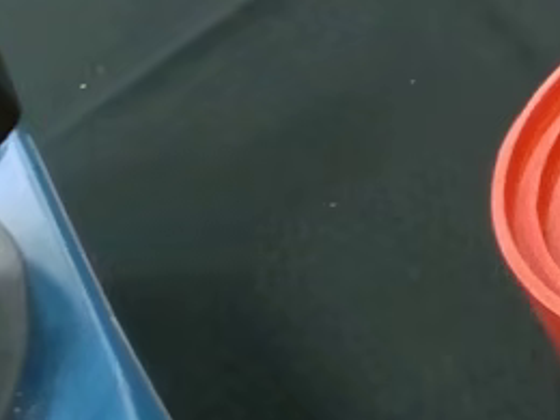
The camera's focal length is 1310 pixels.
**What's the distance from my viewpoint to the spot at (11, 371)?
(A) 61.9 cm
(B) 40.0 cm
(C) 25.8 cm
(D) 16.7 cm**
C

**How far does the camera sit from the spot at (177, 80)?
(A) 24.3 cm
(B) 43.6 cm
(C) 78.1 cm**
B

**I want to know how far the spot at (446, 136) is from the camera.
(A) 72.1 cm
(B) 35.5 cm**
B

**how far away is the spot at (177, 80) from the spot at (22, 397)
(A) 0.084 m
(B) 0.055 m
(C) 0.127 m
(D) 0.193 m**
D

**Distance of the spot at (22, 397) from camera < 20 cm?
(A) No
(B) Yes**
A

